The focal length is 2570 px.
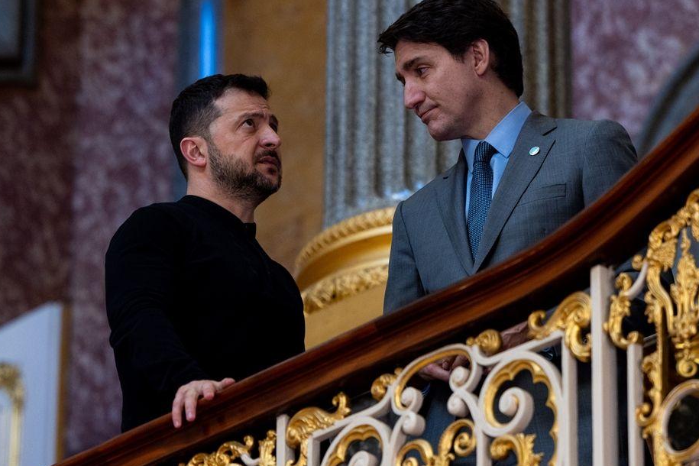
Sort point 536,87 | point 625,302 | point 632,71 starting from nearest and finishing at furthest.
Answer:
point 625,302
point 536,87
point 632,71

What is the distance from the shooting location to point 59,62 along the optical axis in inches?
569

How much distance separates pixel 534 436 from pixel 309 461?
62 centimetres

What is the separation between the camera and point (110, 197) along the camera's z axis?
14.1 metres

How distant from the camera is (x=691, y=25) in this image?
11.2m

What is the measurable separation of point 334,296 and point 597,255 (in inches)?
147

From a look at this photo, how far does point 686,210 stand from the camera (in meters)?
3.99

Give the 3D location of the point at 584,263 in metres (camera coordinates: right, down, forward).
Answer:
(0.38, 0.05, 4.17)

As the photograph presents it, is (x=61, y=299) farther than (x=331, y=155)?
Yes

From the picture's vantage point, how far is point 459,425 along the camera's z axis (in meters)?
4.28

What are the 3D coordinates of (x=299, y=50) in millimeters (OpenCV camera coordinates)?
(-246, -902, 12707)

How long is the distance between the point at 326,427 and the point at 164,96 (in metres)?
9.54

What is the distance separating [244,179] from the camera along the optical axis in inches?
228

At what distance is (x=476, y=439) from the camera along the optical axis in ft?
13.8

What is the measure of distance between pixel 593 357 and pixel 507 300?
250 millimetres

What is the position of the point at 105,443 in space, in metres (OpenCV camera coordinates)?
(-0.49, 0.42, 5.11)

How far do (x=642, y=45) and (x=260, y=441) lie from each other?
271 inches

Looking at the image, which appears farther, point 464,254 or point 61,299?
point 61,299

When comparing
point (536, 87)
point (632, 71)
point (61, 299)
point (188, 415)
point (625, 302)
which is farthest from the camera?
point (61, 299)

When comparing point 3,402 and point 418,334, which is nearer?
point 418,334

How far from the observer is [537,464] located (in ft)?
13.5

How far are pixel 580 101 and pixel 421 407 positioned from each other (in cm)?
697

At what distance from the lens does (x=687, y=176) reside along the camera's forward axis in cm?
398
